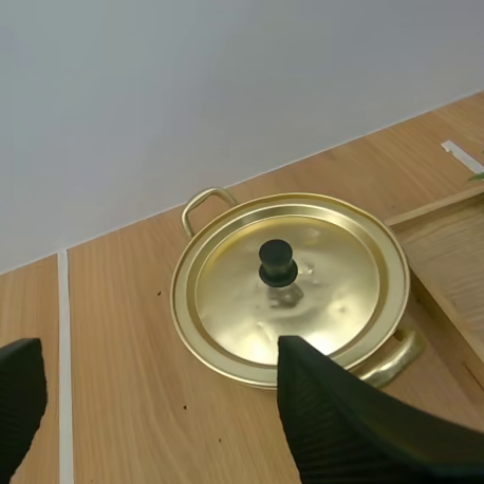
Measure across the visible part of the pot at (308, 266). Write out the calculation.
Physical span ≈ 16.6 cm
Opposite edges: (172, 283), (407, 297)
Span in the image = sqrt((407 - 172)^2 + (297 - 283)^2) = 235 px
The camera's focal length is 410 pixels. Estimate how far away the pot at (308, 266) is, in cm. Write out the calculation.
Depth = focal length * physical span / span in the image = 410 * 16.6 / 235 = 29.0 cm
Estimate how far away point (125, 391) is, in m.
0.356
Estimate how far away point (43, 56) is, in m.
0.338
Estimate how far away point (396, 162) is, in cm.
44.0
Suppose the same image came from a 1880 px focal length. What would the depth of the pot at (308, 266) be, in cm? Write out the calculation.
Depth = focal length * physical span / span in the image = 1880 * 16.6 / 235 = 132.8 cm
